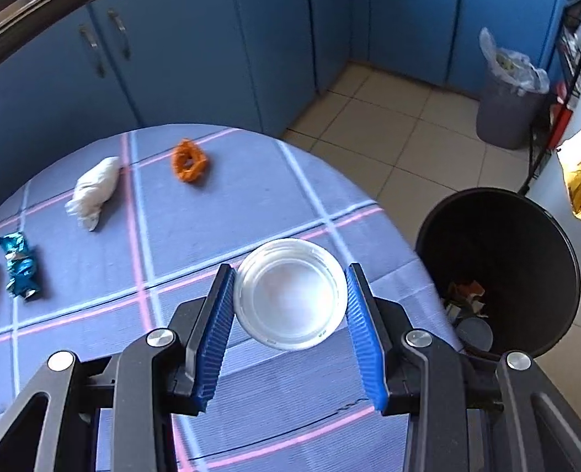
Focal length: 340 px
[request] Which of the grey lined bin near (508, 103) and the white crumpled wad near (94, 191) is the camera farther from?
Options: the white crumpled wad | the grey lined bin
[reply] the grey lined bin
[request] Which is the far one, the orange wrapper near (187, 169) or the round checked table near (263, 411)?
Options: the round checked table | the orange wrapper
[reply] the orange wrapper
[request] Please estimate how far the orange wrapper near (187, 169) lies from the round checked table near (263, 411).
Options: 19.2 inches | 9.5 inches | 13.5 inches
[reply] 9.5 inches
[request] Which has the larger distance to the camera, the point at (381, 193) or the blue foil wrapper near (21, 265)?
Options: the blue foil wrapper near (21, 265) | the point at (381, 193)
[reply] the point at (381, 193)
